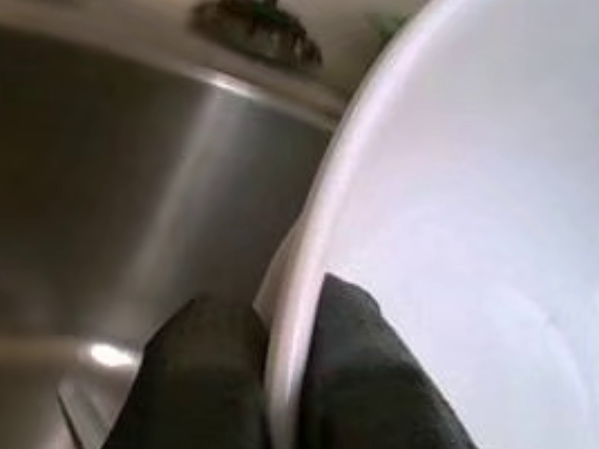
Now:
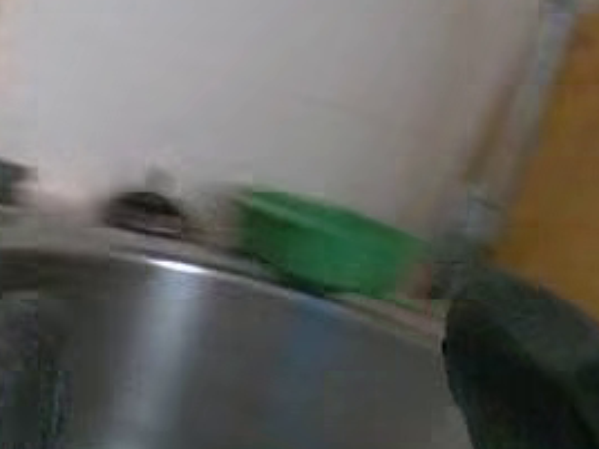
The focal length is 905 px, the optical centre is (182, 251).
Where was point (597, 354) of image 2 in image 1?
on the gripper
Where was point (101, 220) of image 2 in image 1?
[188, 25]
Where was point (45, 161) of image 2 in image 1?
out of view
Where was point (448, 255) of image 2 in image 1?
out of view
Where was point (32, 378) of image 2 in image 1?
on the gripper
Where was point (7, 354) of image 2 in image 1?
on the gripper
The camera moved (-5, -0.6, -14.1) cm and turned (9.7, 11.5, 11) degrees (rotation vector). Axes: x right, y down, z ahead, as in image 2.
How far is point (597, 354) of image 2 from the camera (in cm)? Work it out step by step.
Match in image 1: it moves with the camera, so can't triangulate
Estimated depth ≈ 7.6 cm
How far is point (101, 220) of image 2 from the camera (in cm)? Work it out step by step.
Match in image 1: (188, 25)
Lens distortion: small
With the camera's turn undone = (188, 25) rotated by (-9.7, -11.5, -11) degrees = (-22, 199)
Disparity in x = -22 - 101 = -123 px
Pixels from centre = -22 - 182 = -204 px
Depth = (focal length * move right - pixels from centre * move ahead) / disparity = (905 * (-5) - (-204) * (-14.1)) / (-123) = (-4525 - 2876.4) / (-123) = -7401.4 / (-123) = 60.2 cm
